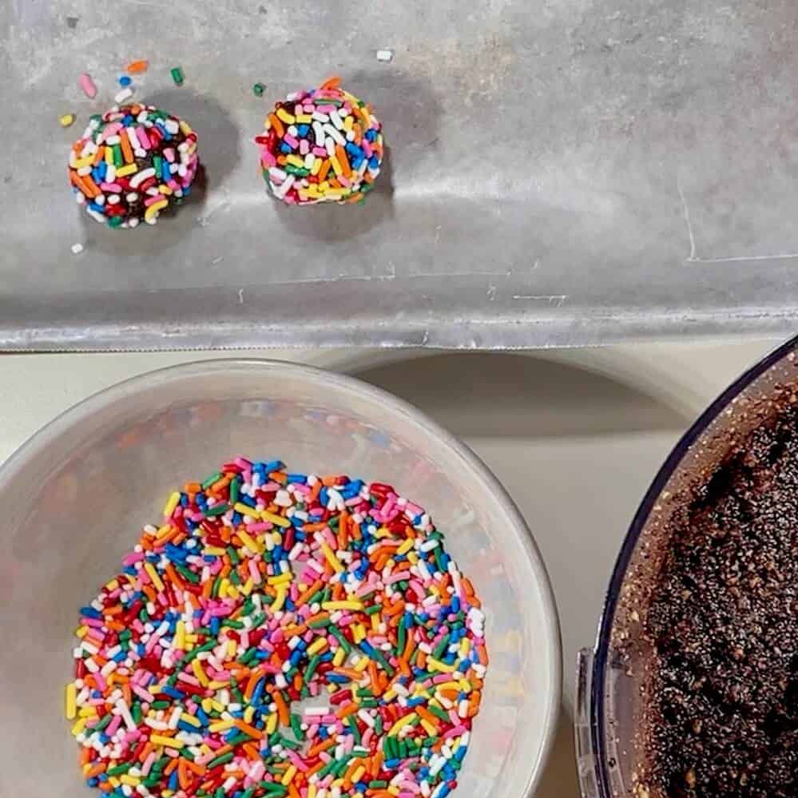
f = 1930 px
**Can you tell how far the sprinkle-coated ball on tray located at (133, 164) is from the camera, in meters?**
I'd estimate 0.441 meters.

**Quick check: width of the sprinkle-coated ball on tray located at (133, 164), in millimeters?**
About 31 millimeters.

